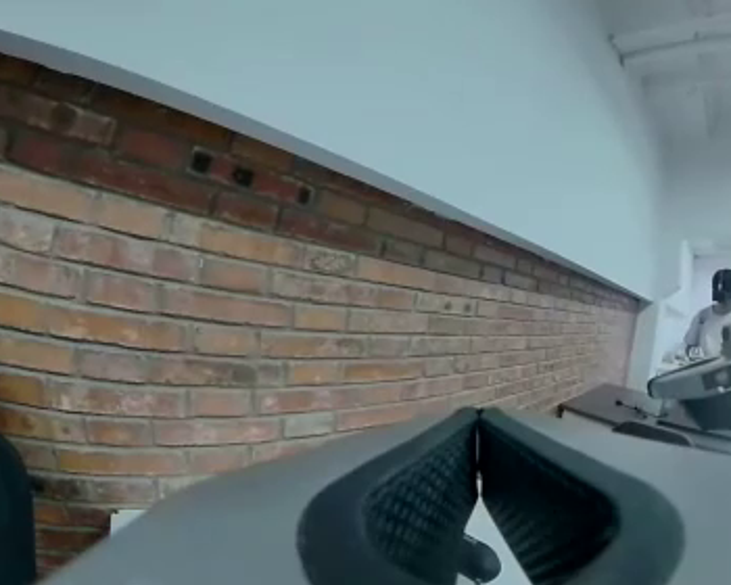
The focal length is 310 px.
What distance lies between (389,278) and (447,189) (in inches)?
9.97

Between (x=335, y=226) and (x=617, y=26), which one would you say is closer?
(x=335, y=226)

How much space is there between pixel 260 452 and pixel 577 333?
1503 mm

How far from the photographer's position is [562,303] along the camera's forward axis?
1255mm

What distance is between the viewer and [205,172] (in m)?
0.53

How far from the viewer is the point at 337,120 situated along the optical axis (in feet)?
1.59

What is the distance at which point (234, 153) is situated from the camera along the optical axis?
54.7 cm

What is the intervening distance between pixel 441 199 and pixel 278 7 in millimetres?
457

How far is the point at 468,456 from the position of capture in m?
0.10

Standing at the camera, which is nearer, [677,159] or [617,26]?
[617,26]

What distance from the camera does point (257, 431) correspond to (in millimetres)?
637

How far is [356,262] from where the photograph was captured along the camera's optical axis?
2.314 ft

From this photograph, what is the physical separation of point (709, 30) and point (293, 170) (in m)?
2.27

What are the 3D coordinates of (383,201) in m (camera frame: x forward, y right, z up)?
(0.715, 0.035, 0.209)

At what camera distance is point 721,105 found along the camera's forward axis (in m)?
1.32

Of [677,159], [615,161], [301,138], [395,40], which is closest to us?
[301,138]

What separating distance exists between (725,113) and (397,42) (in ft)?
11.53

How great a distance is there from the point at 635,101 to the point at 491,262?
1.85 m

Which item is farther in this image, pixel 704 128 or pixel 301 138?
pixel 704 128

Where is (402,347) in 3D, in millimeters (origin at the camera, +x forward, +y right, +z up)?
(800, 88, -141)

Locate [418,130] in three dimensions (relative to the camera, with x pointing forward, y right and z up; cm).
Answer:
(56.6, 9.1, 31.7)

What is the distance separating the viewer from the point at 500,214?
2.374ft

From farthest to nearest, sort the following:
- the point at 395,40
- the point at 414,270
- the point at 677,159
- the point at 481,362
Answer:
the point at 677,159, the point at 481,362, the point at 414,270, the point at 395,40
